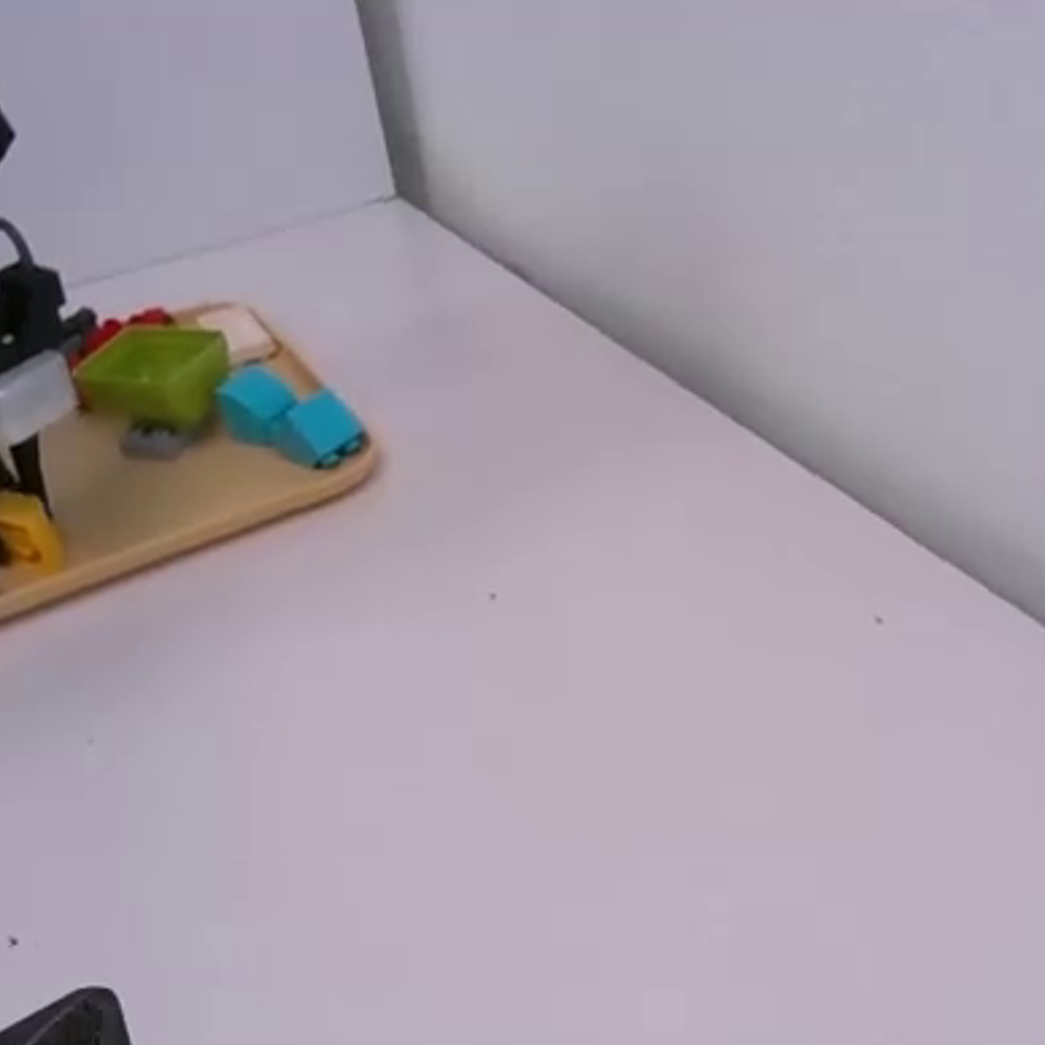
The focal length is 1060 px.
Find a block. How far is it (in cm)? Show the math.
Pixel: (255, 398)
Opposite edges: (230, 429), (280, 379)
Size in the image = √((280 − 230)² + (429 − 379)²) = 71 px
Actual size ≈ 3.9 cm
Depth = focal length × actual size / size in the image = 1060 × 3.9 / 71 = 58.2 cm
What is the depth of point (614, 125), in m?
0.621
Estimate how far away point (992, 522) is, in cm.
49.0
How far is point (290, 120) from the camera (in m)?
0.809
